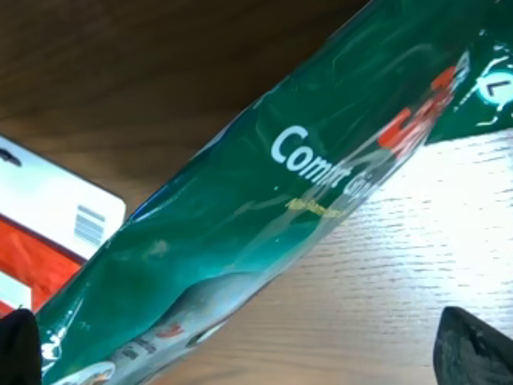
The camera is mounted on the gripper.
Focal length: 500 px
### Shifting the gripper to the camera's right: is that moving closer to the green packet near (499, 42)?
yes

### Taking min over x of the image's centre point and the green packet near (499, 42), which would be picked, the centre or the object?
the centre

